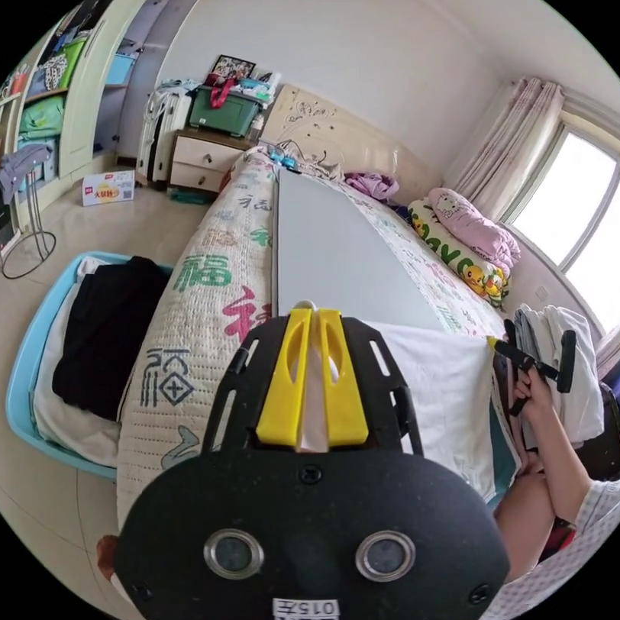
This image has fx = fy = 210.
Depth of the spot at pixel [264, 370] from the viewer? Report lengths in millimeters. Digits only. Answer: 83
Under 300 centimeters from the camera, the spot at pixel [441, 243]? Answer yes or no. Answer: yes
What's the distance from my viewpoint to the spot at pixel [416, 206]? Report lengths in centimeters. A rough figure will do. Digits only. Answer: 152
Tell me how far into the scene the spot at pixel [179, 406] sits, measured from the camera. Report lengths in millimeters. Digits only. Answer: 172
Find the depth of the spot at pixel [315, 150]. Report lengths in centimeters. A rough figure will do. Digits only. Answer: 143
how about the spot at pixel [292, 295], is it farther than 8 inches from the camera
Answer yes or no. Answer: yes
